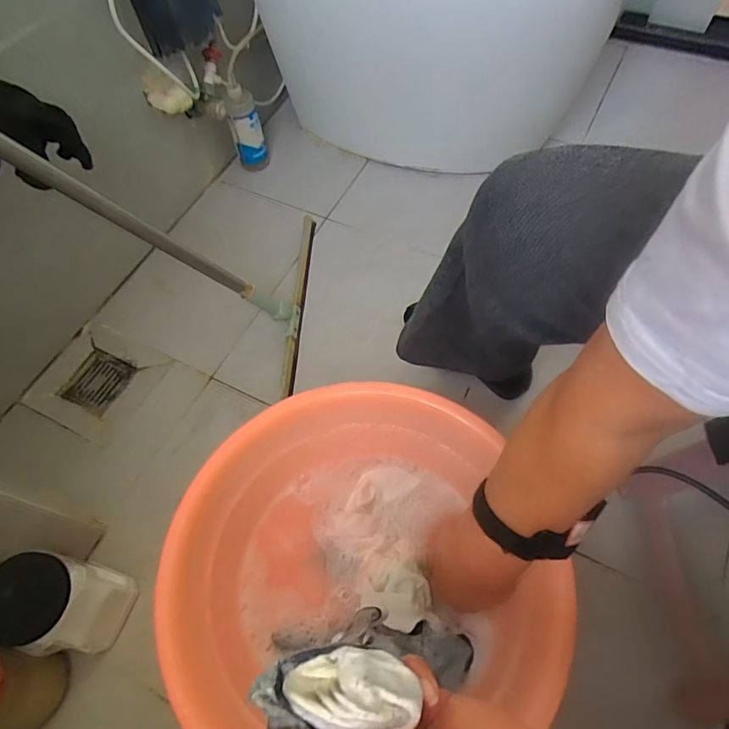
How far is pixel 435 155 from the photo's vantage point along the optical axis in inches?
44.36

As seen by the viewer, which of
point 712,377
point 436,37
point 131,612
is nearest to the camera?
point 712,377

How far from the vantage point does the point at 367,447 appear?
23.32 inches

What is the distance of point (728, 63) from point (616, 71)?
0.769 feet

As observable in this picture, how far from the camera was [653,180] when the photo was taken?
1.124 ft

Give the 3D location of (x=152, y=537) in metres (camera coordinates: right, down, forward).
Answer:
(-0.313, 0.254, 0.723)

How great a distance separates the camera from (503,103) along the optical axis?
99.0cm

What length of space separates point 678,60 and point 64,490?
1.566 metres

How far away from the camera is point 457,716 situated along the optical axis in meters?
0.228

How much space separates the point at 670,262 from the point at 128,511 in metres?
0.757

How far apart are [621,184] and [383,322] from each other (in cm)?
54.9

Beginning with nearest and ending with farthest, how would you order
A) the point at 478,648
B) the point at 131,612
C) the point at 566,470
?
the point at 566,470
the point at 478,648
the point at 131,612

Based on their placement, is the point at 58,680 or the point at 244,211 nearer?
the point at 58,680

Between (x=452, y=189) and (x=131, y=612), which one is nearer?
(x=131, y=612)

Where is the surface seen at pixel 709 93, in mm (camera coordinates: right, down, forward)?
(771, -606, 1099)

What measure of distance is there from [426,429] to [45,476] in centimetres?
60.3

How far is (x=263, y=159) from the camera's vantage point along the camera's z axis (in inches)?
41.42

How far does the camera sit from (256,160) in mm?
1051

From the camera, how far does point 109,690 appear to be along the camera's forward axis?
2.038 ft

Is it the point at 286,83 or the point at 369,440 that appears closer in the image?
the point at 369,440

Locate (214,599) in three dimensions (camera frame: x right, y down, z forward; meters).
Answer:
(-0.151, 0.236, 0.493)

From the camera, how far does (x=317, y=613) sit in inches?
20.70

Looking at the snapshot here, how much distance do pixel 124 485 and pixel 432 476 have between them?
0.481 meters
